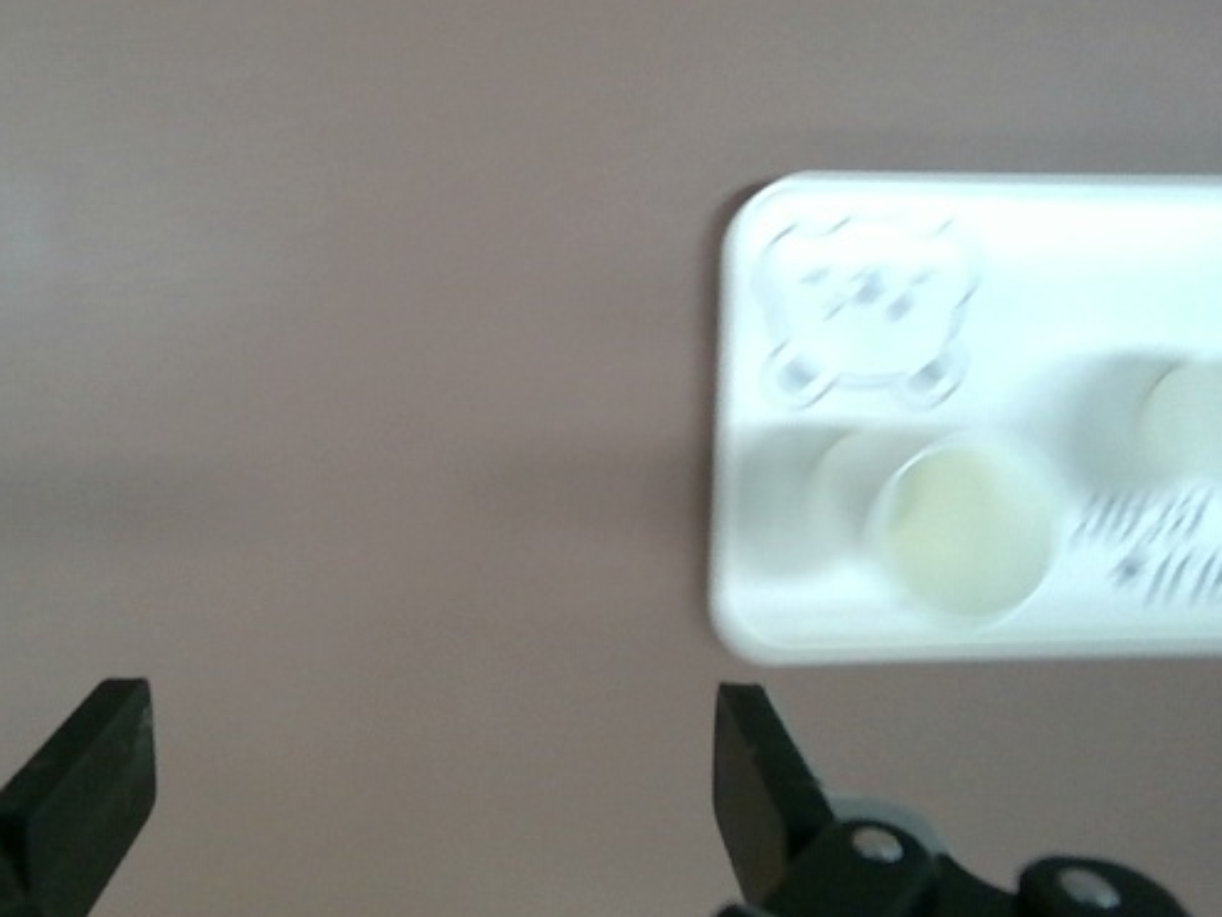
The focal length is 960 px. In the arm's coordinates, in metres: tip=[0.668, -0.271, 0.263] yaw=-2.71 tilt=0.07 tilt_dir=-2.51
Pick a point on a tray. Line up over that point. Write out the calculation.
Tray: at (1077, 240)
Going straight down, the gripper lands at: (430, 466)
Gap right in the picture ≈ 0.301 m
Gap up in the picture ≈ 0.098 m
Picture right, in the arm's axes = (cos(yaw), sin(yaw)) = (cos(-2.71), sin(-2.71)) = (-0.908, -0.418)
Picture up, in the arm's axes = (-sin(yaw), cos(yaw)) = (0.418, -0.908)
Move = gap right × picture right + gap up × picture up = 0.301 × (-0.908, -0.418) + 0.098 × (0.418, -0.908) = (-0.232, -0.215) m
Target = tip + move = (0.668, -0.271) + (-0.232, -0.215) = (0.436, -0.486) m
Distance to move = √((-0.232)² + (-0.215)²) = 0.316 m
Lined up before moving (within 0.02 m)? 0.316 ≥ 0.02, so no
